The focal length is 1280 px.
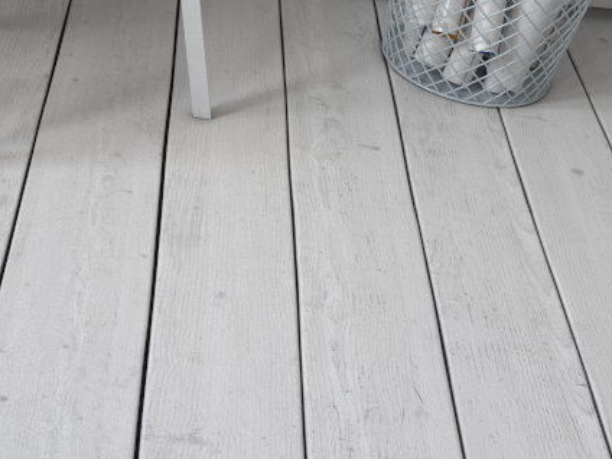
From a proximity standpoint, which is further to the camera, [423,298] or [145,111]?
[145,111]

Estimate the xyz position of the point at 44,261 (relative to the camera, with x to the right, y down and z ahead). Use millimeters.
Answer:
(-308, 38, 1510)

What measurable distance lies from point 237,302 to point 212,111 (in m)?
0.43

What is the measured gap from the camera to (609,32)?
7.76 ft

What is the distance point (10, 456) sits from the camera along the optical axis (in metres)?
1.26

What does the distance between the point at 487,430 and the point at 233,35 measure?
35.6 inches

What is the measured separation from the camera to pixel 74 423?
1311 mm

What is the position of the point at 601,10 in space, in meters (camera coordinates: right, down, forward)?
(0.57, -0.42, 2.44)

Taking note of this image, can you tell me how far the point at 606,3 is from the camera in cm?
239

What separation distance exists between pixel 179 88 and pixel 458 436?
2.46 feet

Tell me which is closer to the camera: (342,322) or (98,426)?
(98,426)

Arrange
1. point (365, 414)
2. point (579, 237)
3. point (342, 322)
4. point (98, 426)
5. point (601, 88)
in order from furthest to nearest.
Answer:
point (601, 88), point (579, 237), point (342, 322), point (365, 414), point (98, 426)

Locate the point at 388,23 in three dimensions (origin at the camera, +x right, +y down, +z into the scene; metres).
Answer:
(0.14, -0.34, 2.09)

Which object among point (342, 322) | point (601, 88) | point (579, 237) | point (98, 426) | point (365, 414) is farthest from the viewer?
point (601, 88)

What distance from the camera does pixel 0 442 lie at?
1.27 m

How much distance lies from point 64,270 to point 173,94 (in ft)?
1.50

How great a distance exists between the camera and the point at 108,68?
6.25ft

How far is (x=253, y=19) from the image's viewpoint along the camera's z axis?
2131 mm

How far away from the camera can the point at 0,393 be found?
1326 mm

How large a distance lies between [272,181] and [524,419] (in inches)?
19.7

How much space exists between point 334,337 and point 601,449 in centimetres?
32

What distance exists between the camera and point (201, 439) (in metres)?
1.33

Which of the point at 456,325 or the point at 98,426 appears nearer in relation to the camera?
the point at 98,426
